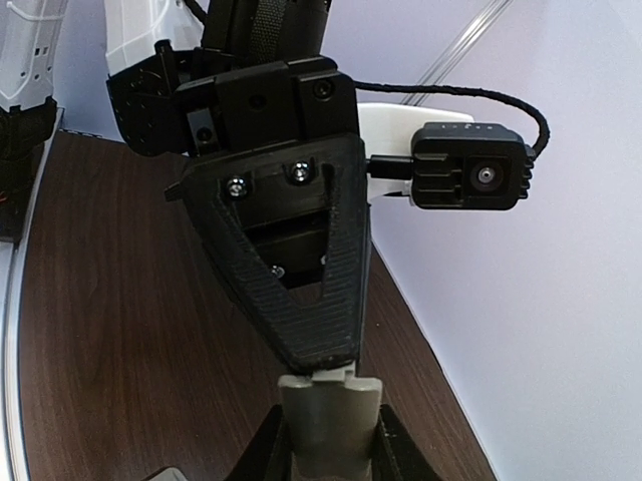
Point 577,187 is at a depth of 522 mm.
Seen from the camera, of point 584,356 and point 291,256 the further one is point 584,356.
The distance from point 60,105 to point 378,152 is 630 mm.
